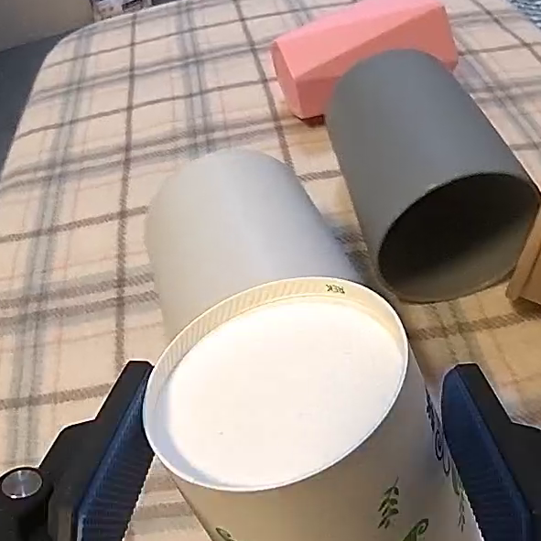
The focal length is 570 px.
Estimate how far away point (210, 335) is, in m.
0.110
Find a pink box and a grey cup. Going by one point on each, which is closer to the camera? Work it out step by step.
Pink box: pixel (314, 56), depth ≈ 29.4 cm
Grey cup: pixel (447, 204), depth ≈ 26.0 cm
Comparison: 26.0 < 29.4
Answer: grey cup
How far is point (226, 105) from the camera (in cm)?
35.5
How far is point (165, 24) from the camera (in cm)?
45.2
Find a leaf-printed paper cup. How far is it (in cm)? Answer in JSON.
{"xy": [294, 424], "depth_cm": 8.8}
